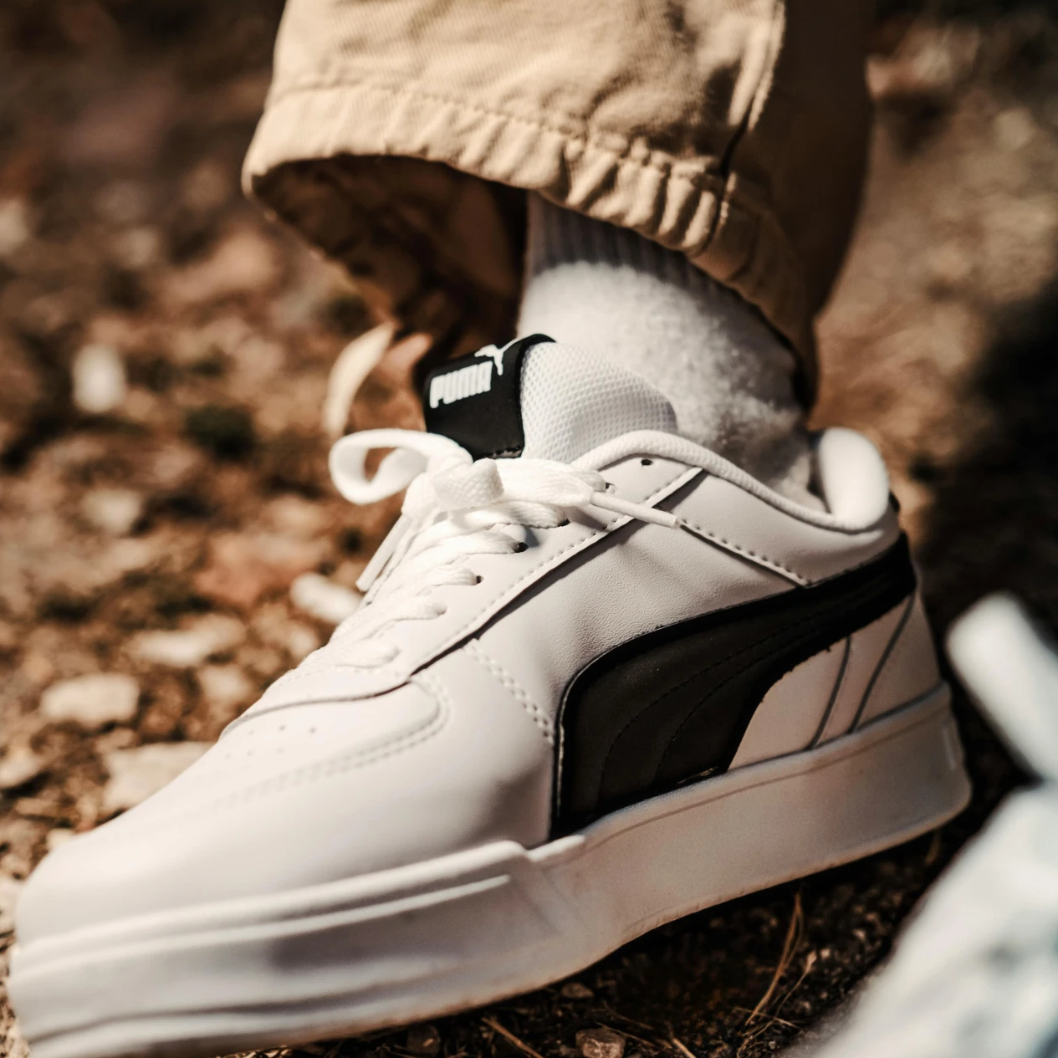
1. which is nearer, the white sock seen at (670,336) or the white sneaker seen at (515,732)
white sneaker
2. i need the depth for the white leather upper seen at (477,702)
(in mm)
424
3. The white rubber sole seen at (476,912) is how far from the camera in mm?
412
4. How long would a straight line from the white leather upper seen at (477,702) to the white rubber sole seen at (476,912) be in mm?
53
